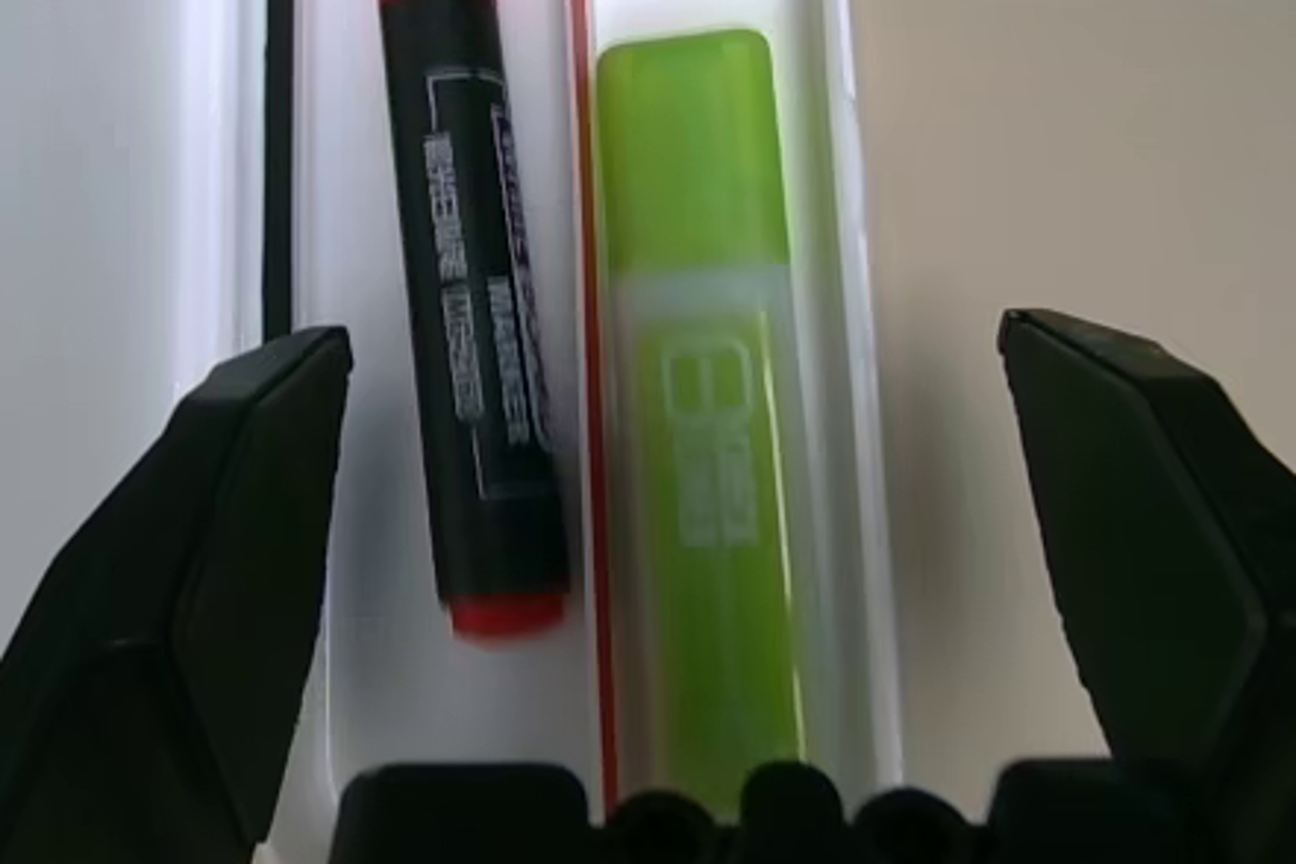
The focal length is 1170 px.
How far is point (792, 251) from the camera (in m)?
0.165
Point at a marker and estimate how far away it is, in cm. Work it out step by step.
Location: (498, 518)
Endpoints: (402, 230), (525, 217)
Apparent span = sqrt((525 - 402)^2 + (230 - 217)^2) = 124 px
Real span ≈ 1.7 cm
Depth = focal length * real span / apparent span = 1170 * 1.7 / 124 = 16.0 cm
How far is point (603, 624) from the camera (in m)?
0.158
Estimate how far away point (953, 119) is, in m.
0.169
